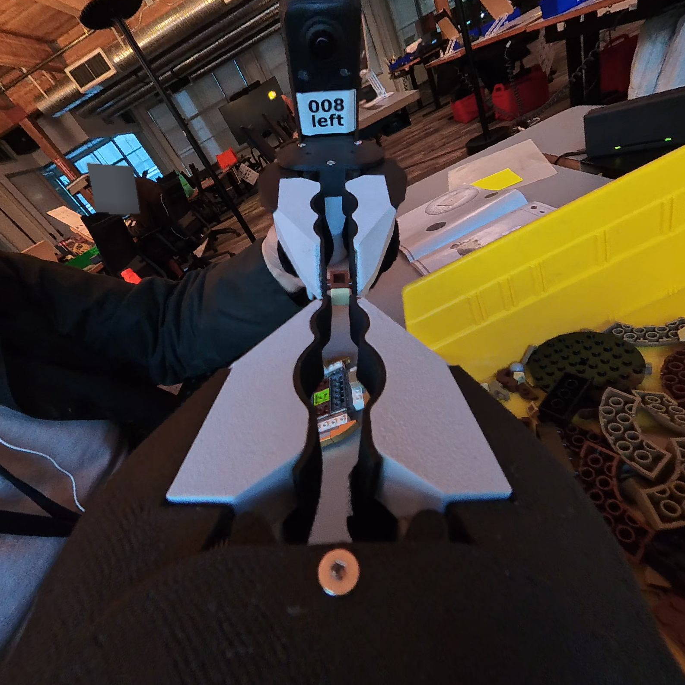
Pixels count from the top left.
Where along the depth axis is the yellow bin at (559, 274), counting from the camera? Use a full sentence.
From the viewpoint of this photo, the yellow bin at (559, 274) is 23.8 cm away.
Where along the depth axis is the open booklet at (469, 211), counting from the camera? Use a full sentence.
From the viewpoint of this photo, the open booklet at (469, 211) is 49.1 cm away.
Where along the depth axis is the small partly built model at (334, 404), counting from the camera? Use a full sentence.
From the viewpoint of this photo, the small partly built model at (334, 404) is 31.5 cm away.
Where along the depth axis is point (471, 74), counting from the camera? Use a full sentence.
From the viewpoint of this photo, point (471, 74) is 263.9 cm away.
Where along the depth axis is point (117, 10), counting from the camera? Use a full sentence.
From the viewpoint of this photo, point (117, 10) is 214.9 cm away.
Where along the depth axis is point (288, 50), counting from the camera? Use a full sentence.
From the viewpoint of this photo, point (288, 50) is 19.6 cm away.
